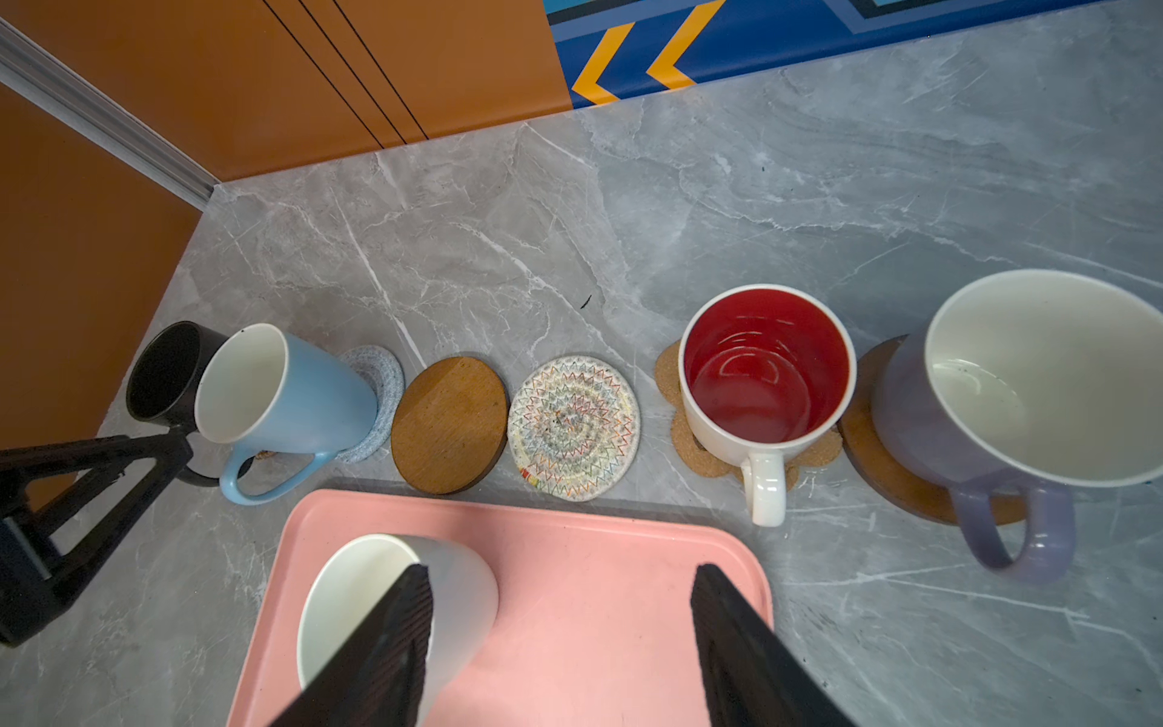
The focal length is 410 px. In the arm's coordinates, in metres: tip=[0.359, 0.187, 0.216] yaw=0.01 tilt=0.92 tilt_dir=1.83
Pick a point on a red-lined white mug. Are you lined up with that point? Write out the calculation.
Red-lined white mug: at (765, 377)
Where the gripper would land if lowered vertically: (657, 557)
Gap right in the image ≈ 0.084 m
Gap up in the image ≈ 0.105 m
Image right, in the arm's axes = (cos(yaw), sin(yaw)) = (cos(0.01), sin(0.01)) = (1.000, 0.010)
Image up, in the arm's axes = (-sin(yaw), cos(yaw)) = (-0.010, 1.000)
Move = gap right * image right + gap up * image up = 0.084 * (1.000, 0.010) + 0.105 * (-0.010, 1.000) = (0.083, 0.106) m
Goal = tip + move = (0.359, 0.187) + (0.083, 0.106) = (0.442, 0.293) m
Distance to move = sqrt(0.083^2 + 0.106^2) = 0.135 m
Lined up (within 0.02 m)? 0.135 >= 0.02, so no
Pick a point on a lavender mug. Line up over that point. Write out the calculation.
Lavender mug: at (1037, 383)
Where the gripper would land if lowered vertically: (657, 557)
Gap right in the image ≈ 0.211 m
Gap up in the image ≈ 0.080 m
Image right, in the arm's axes = (cos(yaw), sin(yaw)) = (cos(0.01), sin(0.01)) = (1.000, 0.010)
Image up, in the arm's axes = (-sin(yaw), cos(yaw)) = (-0.010, 1.000)
Move = gap right * image right + gap up * image up = 0.211 * (1.000, 0.010) + 0.080 * (-0.010, 1.000) = (0.210, 0.082) m
Goal = tip + move = (0.359, 0.187) + (0.210, 0.082) = (0.569, 0.269) m
Distance to move = sqrt(0.210^2 + 0.082^2) = 0.225 m
Lined up before the move (within 0.02 m)? 0.225 >= 0.02, so no
